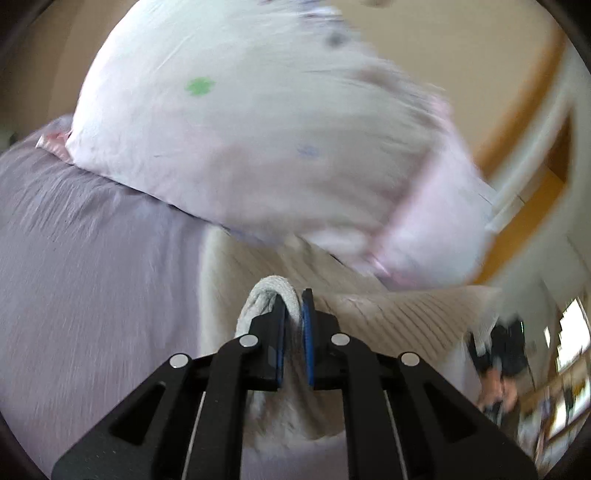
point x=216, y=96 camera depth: 18 cm
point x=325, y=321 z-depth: 9 cm
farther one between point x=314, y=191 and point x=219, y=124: Point x=314, y=191
